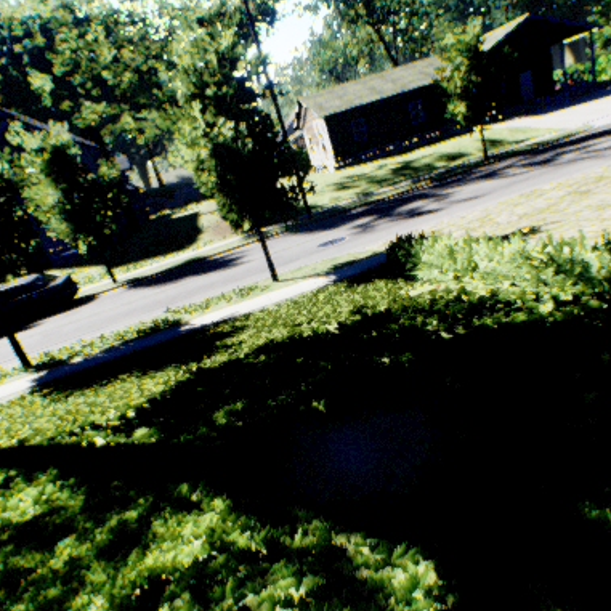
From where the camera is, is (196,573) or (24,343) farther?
(24,343)

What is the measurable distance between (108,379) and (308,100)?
39.3m

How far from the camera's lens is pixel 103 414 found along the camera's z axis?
25.0 ft

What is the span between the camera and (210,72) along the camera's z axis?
534 inches

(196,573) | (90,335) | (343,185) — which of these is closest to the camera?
(196,573)

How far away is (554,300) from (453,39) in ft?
77.2

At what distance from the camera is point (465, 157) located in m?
30.5

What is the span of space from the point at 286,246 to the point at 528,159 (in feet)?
38.5

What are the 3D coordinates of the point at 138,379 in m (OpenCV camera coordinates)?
(-2.99, 1.35, 9.35)

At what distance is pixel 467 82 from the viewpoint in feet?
79.5

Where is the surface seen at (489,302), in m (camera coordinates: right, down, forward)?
(2.40, -0.03, 6.56)

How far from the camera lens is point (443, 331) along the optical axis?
5677 mm

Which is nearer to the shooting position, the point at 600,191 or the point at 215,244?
the point at 600,191

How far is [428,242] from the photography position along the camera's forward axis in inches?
425

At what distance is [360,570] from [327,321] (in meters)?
6.09

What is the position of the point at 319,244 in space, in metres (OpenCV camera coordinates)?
(0.55, -2.15, 18.62)

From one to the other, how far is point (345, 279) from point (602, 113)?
1071 inches

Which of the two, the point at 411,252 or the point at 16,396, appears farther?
the point at 16,396

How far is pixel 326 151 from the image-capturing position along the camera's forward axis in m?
44.5

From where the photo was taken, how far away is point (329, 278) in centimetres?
1325

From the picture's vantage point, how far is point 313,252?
57.7ft

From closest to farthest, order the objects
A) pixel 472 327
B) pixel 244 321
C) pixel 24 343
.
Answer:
pixel 472 327, pixel 244 321, pixel 24 343

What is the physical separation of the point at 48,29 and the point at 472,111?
63.2 meters
